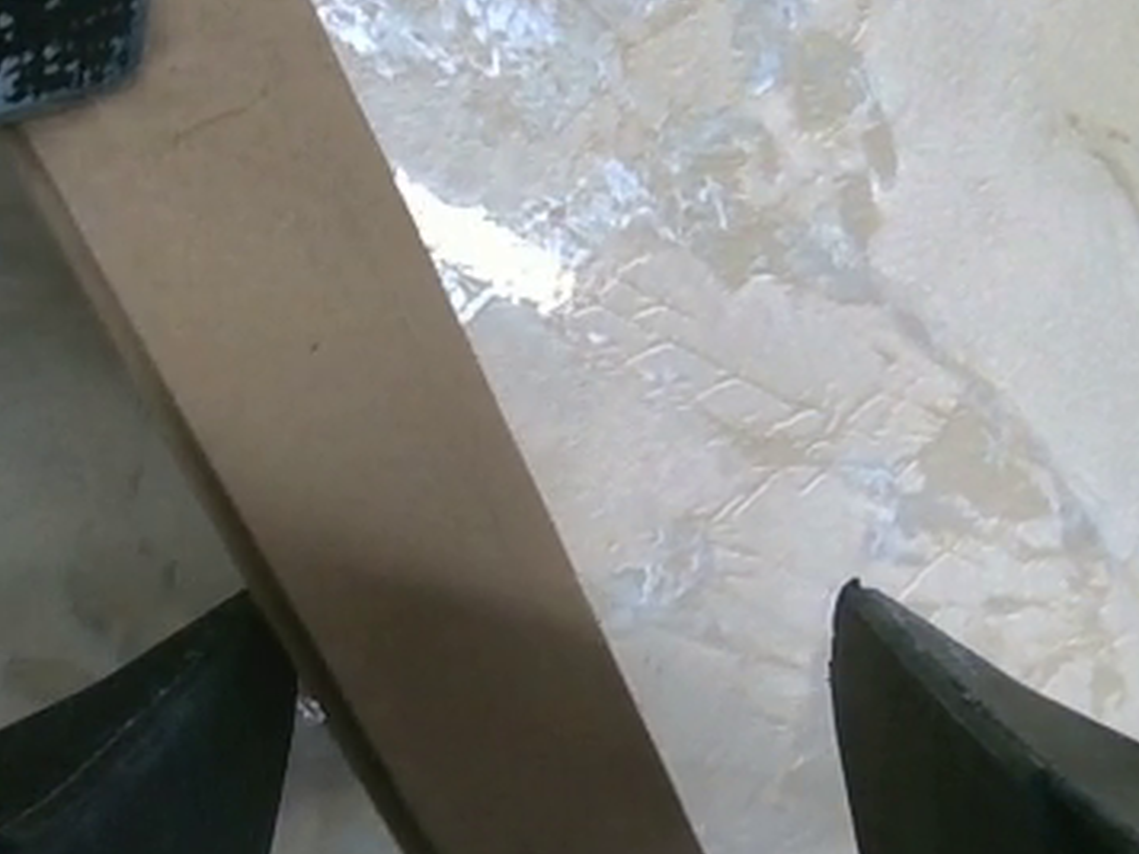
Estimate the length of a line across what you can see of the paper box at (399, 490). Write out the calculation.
Actual size ~ 2.7 cm
Edge pixels: (241, 563), (511, 439)
Size in the image = sqrt((511 - 241)**2 + (563 - 439)**2) = 297 px
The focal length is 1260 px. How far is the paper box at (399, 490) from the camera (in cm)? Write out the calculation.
Distance from the camera = focal length * actual size / size in the image = 1260 * 2.7 / 297 = 11.5 cm
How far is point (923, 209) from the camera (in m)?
0.248
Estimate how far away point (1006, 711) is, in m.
0.102
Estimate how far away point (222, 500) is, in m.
0.109
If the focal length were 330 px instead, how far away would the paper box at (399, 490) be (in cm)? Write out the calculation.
Distance from the camera = focal length * actual size / size in the image = 330 * 2.7 / 297 = 3.0 cm
